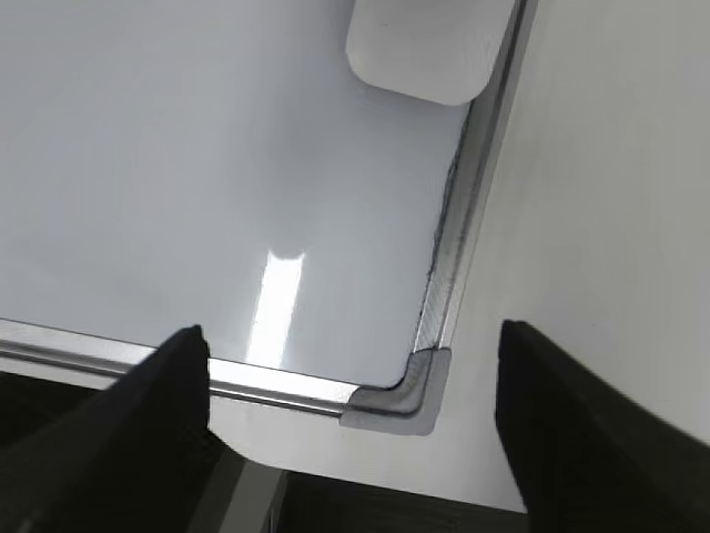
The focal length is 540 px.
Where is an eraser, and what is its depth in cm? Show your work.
Position in the image: (426, 50)
Edge pixels: (346, 53), (497, 53)
Size in the image = 497 − 346 = 151 px
Actual size ≈ 6.5 cm
Distance = focal length × actual size ÷ size in the image = 540 × 6.5 ÷ 151 = 23.2 cm
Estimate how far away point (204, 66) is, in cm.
25.1
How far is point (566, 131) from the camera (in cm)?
26.6
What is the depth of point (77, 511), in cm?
6.5
